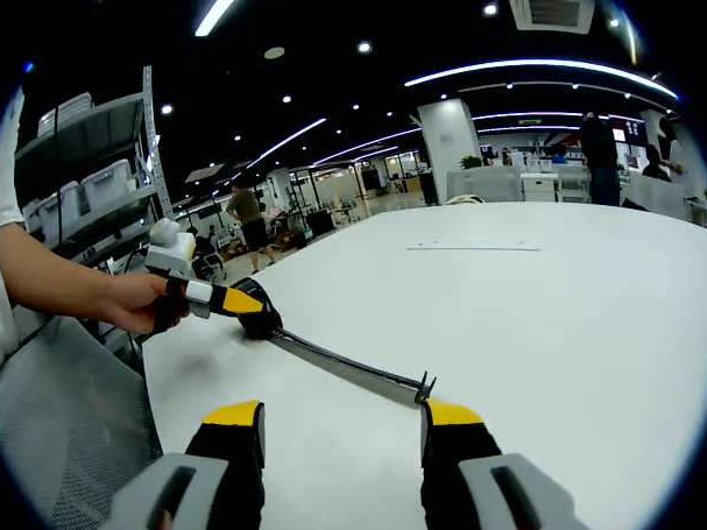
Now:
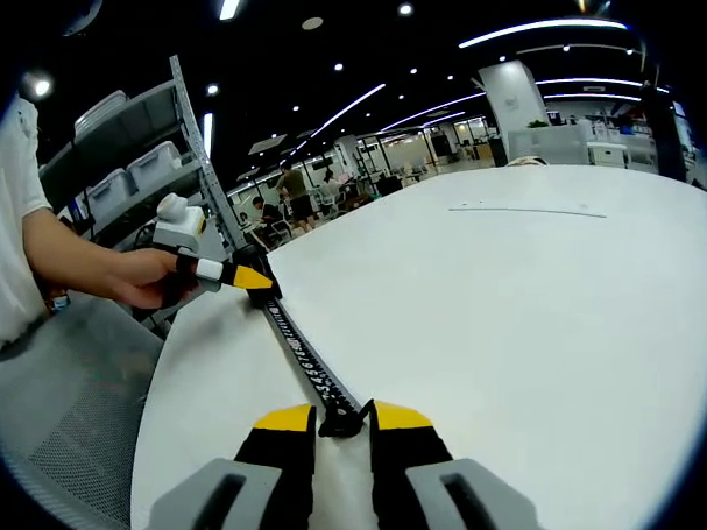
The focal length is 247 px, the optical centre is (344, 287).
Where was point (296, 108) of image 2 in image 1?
[238, 138]
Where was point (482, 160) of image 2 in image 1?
[411, 193]
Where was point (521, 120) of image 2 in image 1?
[454, 155]
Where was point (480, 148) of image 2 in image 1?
[409, 182]
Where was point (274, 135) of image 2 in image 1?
[212, 164]
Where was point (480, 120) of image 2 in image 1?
[411, 154]
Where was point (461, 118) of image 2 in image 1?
[394, 152]
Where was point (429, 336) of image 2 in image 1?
[441, 340]
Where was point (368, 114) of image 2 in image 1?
[304, 148]
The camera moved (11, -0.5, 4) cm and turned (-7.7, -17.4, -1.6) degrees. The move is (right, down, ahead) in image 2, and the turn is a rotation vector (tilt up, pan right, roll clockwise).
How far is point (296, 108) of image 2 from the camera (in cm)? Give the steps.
In image 1: (238, 138)
Lens distortion: too large to triangulate
Estimated depth: about 386.4 cm
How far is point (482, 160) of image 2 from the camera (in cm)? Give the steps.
In image 1: (411, 193)
Lens distortion: too large to triangulate
Estimated depth: about 441.0 cm
